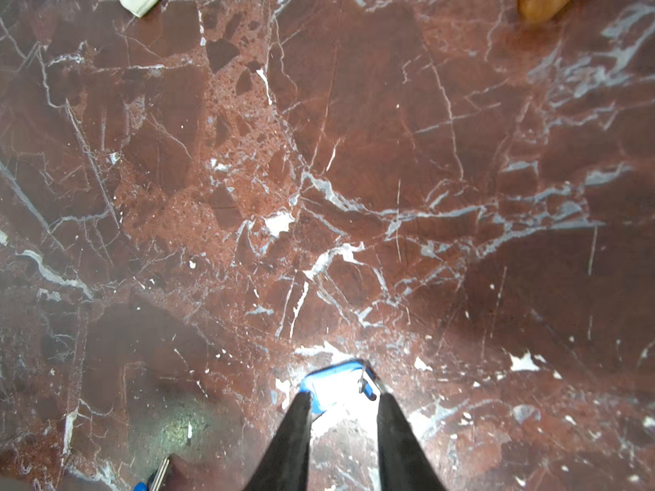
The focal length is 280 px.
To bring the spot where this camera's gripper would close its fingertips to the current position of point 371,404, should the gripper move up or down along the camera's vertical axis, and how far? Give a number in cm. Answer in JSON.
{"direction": "down", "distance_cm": 3.6}

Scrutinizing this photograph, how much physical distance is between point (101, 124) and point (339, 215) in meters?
0.24

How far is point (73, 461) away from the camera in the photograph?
0.26 metres

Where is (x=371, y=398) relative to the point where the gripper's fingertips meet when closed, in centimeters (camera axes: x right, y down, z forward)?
(2.0, 3.2, 6.4)

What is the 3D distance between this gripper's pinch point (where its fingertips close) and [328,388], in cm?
8.2

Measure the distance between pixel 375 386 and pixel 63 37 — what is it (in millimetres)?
408

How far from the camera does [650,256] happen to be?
11.7 cm

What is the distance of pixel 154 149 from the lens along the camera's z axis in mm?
233

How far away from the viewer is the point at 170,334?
220 millimetres

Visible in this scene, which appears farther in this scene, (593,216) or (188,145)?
(188,145)

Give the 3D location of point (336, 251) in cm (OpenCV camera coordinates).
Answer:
(0.6, 0.3, 17.3)

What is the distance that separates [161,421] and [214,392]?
0.06 metres

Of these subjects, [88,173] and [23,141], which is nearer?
[88,173]

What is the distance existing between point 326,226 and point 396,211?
44 mm

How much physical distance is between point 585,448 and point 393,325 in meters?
0.10

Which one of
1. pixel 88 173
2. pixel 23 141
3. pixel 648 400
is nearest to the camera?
pixel 648 400

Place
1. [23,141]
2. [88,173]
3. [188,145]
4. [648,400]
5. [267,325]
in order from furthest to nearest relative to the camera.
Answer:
[23,141], [88,173], [188,145], [267,325], [648,400]

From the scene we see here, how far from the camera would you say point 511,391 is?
0.14 m

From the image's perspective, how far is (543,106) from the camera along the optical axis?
0.14 meters

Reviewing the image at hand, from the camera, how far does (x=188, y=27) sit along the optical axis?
0.736 ft

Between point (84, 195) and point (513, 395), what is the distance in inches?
14.09

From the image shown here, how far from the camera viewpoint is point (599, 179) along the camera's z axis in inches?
4.93

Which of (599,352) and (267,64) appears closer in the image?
(599,352)

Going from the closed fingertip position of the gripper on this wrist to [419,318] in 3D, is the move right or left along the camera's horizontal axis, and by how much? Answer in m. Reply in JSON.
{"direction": "right", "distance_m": 0.046}

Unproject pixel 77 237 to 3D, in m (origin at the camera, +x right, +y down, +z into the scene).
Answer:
(-0.227, -0.006, 0.265)

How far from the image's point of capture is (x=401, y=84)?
161mm

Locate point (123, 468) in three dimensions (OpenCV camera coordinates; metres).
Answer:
(-0.165, 0.169, 0.233)
